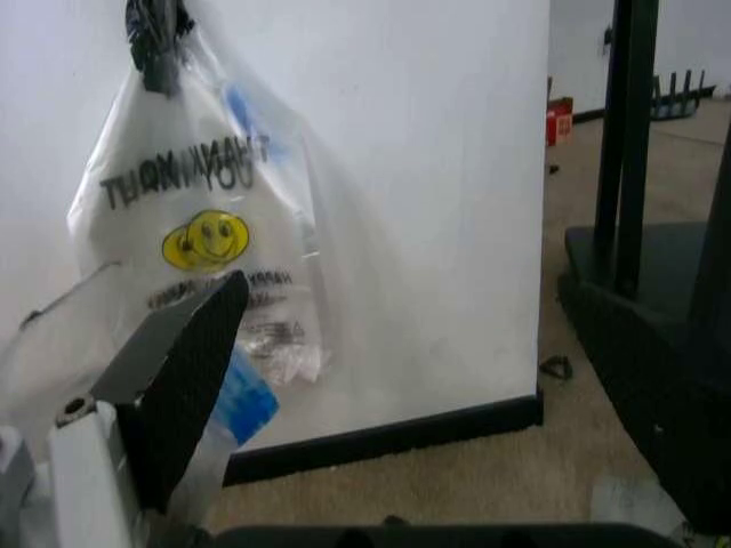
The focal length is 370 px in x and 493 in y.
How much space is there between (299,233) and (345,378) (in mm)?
238

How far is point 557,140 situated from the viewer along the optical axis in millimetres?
2173

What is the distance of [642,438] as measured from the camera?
0.089 metres

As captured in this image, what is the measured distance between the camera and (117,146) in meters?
0.460

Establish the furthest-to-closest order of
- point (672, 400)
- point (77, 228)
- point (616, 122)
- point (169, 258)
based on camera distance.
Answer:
point (616, 122), point (169, 258), point (77, 228), point (672, 400)

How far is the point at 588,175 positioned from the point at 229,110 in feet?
5.617

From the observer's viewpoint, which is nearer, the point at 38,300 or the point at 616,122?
the point at 38,300

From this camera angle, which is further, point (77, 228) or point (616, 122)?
point (616, 122)

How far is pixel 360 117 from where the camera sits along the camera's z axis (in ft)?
1.688

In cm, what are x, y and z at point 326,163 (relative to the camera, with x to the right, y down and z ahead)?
(-5.0, -12.2, 53.0)

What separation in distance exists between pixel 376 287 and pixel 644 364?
50.4cm

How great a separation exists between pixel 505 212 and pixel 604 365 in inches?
19.54

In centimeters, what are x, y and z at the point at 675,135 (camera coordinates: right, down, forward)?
(163.2, -55.5, 189.5)

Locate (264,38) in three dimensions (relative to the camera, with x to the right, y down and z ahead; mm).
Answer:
(-126, -234, 481)

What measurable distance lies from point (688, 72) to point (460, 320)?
2.614 meters

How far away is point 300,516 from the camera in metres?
0.624

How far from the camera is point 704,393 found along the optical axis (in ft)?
0.243

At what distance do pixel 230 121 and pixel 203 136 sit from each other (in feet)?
0.140

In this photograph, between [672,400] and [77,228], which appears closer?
[672,400]

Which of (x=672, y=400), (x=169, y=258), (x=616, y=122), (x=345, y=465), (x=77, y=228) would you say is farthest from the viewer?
(x=616, y=122)

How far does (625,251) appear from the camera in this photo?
0.838 m

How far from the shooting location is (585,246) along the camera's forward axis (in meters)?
1.009

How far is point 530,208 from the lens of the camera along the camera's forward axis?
0.563m
